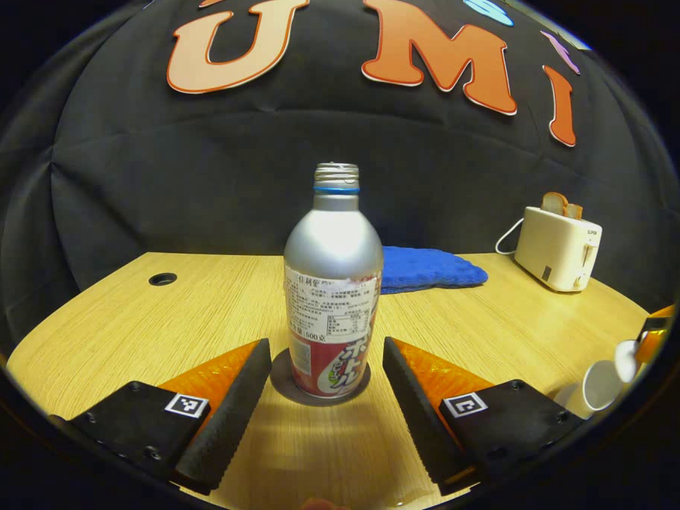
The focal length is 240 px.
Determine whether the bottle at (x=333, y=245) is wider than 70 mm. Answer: Nope.
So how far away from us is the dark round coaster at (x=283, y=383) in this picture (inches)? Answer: 6.5 in.
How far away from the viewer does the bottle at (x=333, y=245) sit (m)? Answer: 0.113 m.
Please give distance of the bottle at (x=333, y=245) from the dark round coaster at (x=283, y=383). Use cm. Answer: 14.2 cm.
